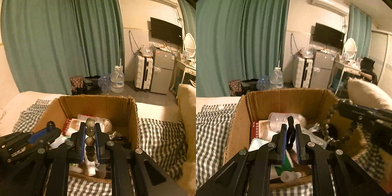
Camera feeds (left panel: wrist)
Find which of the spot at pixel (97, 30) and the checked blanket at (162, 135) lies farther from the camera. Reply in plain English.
From the camera's viewpoint, the farther of the spot at pixel (97, 30) and the checked blanket at (162, 135) is the spot at pixel (97, 30).

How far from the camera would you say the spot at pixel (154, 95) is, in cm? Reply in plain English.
The spot at pixel (154, 95) has a depth from the camera of 154.7 centimetres.

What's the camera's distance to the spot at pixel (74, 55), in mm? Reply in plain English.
Along the camera's viewing axis, the spot at pixel (74, 55) is 1581 millimetres out.

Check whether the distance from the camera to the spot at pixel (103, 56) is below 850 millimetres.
no

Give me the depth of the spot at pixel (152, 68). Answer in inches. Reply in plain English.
Seen from the camera, the spot at pixel (152, 68) lies at a depth of 53.4 inches.

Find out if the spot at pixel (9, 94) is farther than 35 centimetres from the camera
yes

